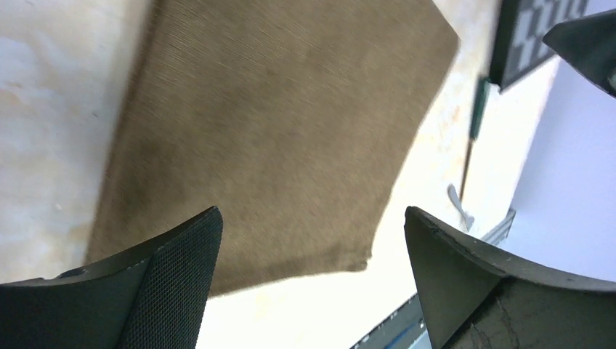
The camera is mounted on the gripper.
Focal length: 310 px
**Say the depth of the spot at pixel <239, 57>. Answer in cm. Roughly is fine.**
16 cm

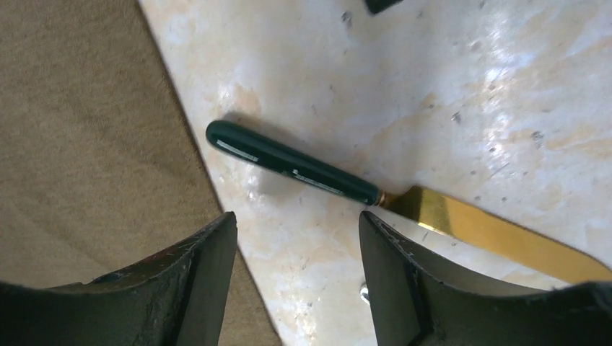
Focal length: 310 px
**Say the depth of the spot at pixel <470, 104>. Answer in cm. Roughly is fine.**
12 cm

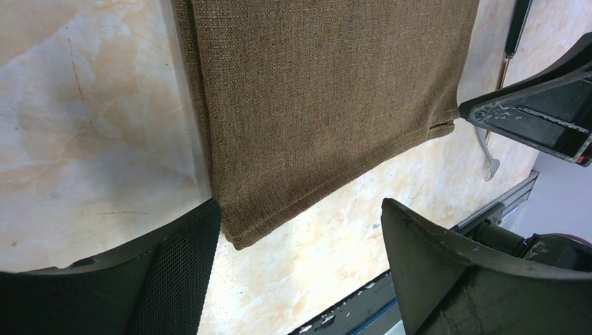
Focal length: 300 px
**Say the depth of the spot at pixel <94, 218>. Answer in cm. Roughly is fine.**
13 cm

